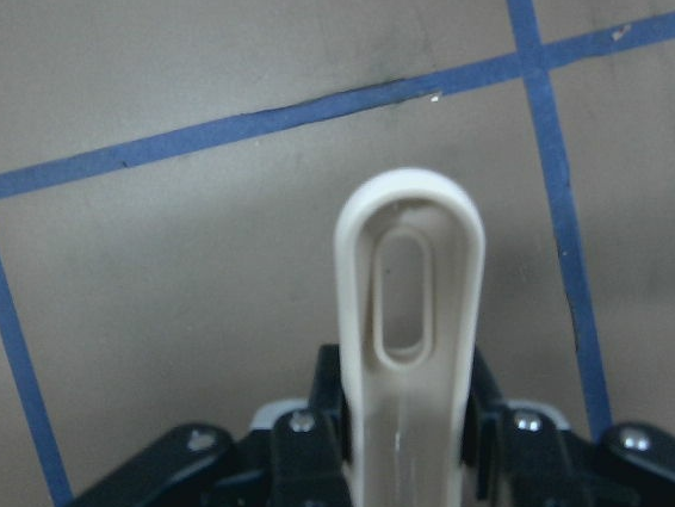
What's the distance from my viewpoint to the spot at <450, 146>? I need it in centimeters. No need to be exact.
Around 22 cm.

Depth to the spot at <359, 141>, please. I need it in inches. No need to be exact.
Around 9 in.

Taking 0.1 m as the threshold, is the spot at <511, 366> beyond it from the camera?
Yes.

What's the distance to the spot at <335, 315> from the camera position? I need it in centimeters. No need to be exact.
Around 22 cm.

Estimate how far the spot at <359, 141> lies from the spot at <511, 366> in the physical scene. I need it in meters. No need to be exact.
Around 0.11 m.

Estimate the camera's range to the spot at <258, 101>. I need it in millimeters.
Around 220 mm.

